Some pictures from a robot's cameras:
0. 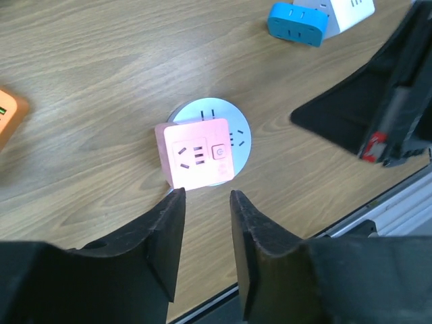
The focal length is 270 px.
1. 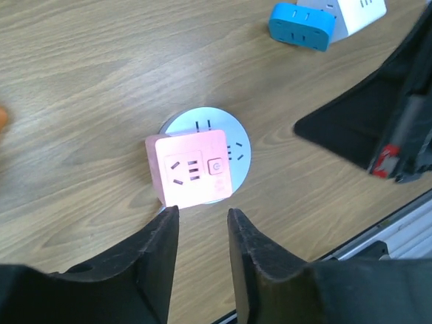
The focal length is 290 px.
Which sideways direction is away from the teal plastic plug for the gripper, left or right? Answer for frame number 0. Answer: left
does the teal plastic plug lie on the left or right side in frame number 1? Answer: right
